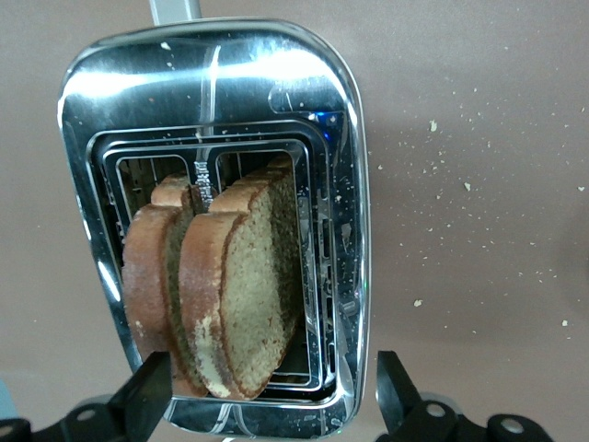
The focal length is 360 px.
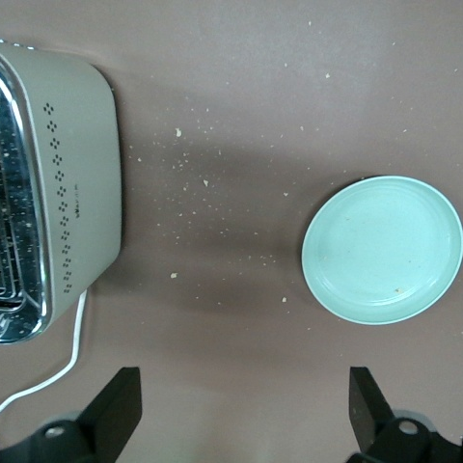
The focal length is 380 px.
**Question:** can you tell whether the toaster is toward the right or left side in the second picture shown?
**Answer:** left

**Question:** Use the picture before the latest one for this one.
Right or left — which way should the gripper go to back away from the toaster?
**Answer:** right

